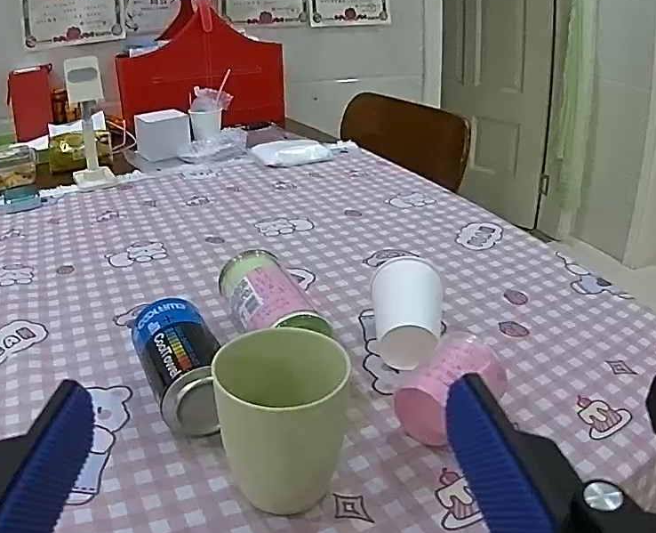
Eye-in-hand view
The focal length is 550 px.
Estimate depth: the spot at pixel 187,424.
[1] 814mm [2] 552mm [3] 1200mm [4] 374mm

[4]

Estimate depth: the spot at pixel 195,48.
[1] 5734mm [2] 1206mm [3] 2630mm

[2]

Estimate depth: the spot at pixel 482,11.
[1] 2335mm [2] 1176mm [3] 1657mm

[1]

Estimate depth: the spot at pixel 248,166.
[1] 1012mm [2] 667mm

[1]

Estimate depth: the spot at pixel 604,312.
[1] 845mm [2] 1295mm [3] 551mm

[3]

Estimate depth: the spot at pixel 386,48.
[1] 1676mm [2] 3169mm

[1]

